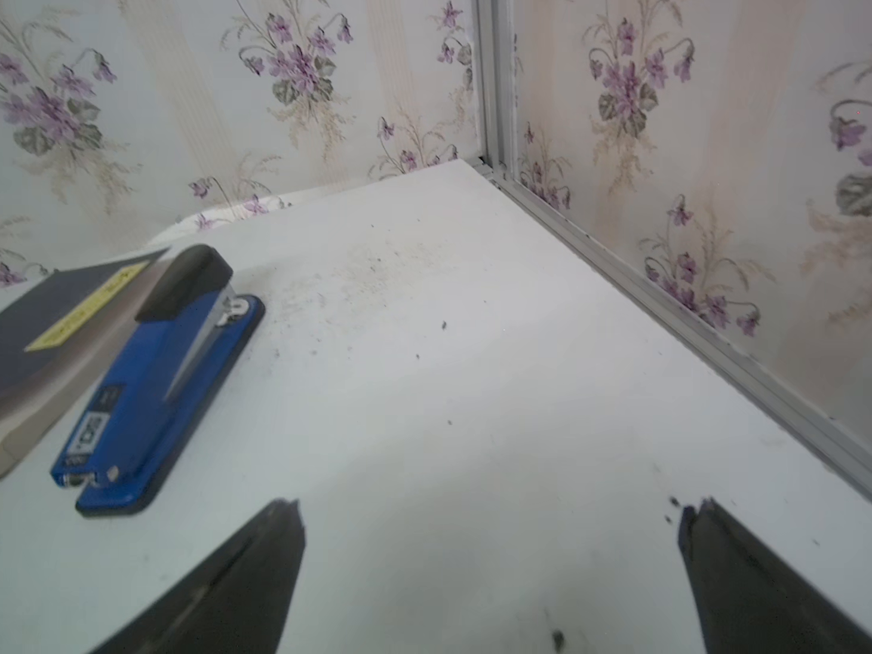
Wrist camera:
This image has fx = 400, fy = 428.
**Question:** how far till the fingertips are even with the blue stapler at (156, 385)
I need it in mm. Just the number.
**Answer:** 122

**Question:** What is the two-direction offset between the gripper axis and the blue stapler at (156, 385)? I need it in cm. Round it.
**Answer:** 19 left, 6 down

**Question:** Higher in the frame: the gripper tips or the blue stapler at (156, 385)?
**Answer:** the blue stapler at (156, 385)

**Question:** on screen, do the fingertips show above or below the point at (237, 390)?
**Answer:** below

